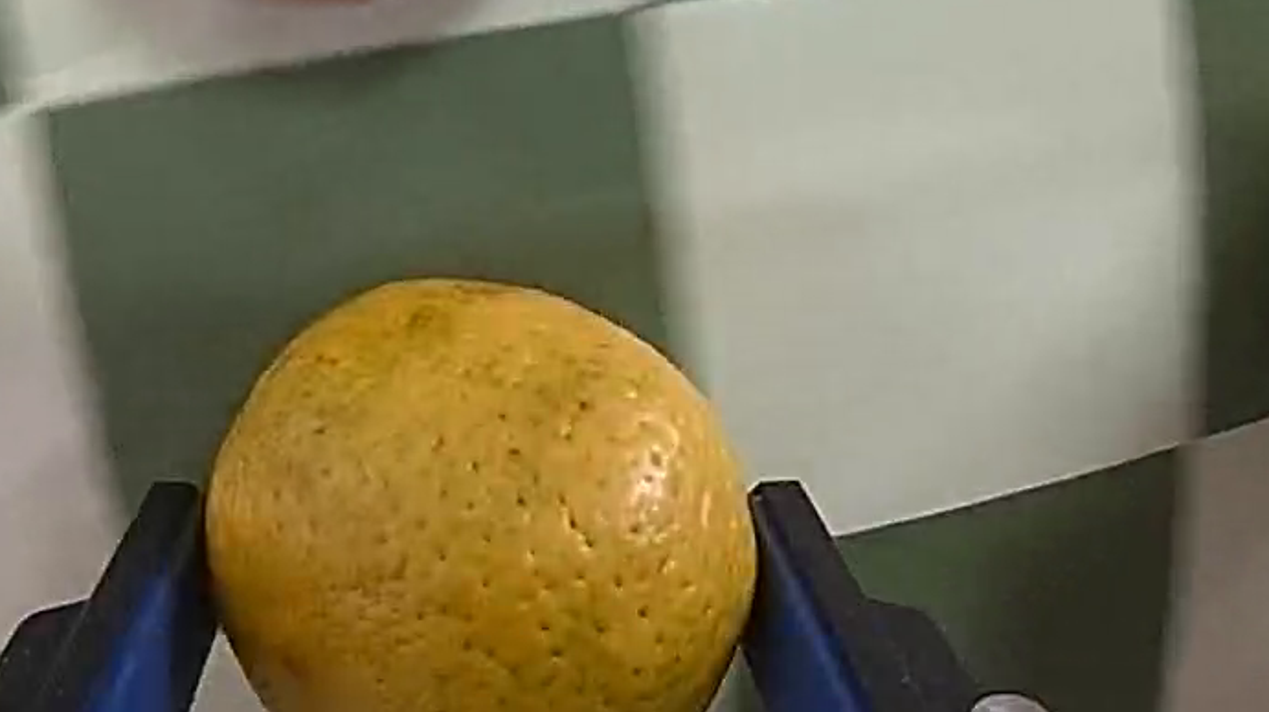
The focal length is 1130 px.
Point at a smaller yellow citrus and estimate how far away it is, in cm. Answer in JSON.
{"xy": [476, 514], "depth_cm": 9.5}
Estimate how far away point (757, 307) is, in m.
0.15
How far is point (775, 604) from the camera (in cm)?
10.1
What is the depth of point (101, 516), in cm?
15.1
